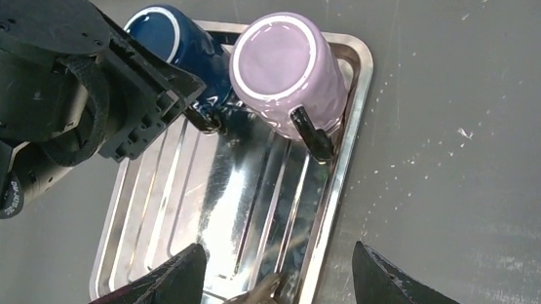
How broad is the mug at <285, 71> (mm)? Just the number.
77

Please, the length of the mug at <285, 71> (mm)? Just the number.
116

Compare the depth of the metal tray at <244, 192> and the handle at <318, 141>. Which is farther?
metal tray

